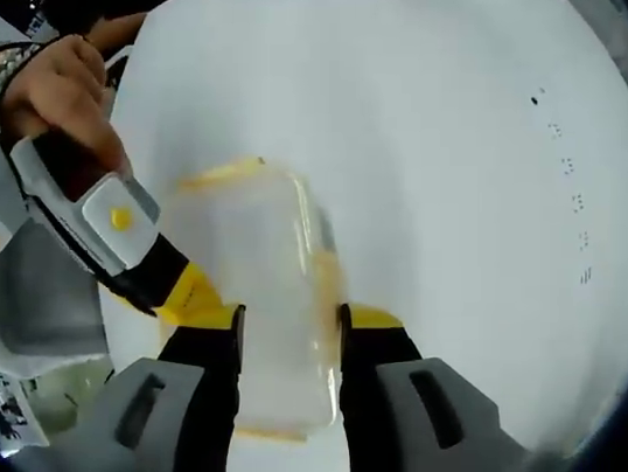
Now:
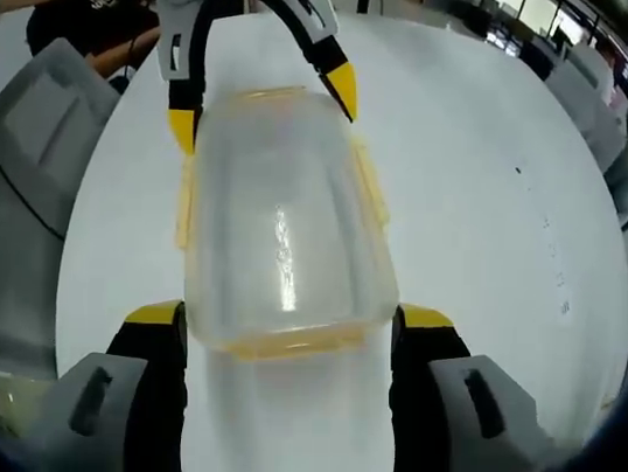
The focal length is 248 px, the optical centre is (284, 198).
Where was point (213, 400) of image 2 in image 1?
hidden
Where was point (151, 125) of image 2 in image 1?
[147, 115]
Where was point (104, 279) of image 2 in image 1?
hidden
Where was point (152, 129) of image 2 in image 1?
[149, 118]
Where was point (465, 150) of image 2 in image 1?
[470, 86]
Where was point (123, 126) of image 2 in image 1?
[126, 121]
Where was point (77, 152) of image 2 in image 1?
hidden
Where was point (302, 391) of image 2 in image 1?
[284, 348]
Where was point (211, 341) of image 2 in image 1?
hidden
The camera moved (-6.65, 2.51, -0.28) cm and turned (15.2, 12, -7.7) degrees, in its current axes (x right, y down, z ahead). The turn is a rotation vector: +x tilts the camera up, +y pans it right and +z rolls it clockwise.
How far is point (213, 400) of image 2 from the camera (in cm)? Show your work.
Same point in image 1: hidden, so can't triangulate
Depth by eye ~ 13.4 cm
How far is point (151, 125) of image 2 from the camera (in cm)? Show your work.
Same point in image 1: (147, 115)
Lens distortion: too large to triangulate
Depth by eye ~ 27.6 cm
